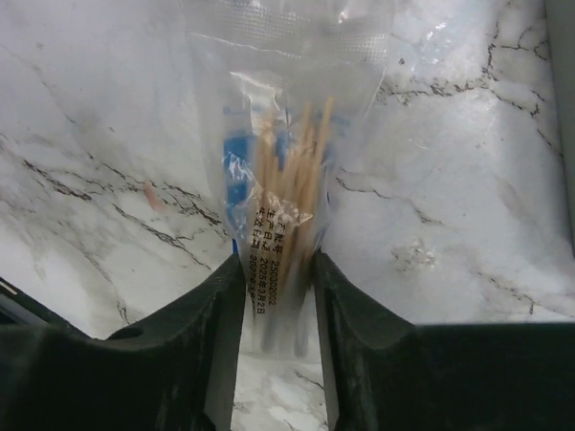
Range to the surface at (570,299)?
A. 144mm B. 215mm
A
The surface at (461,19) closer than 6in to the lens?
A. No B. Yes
B
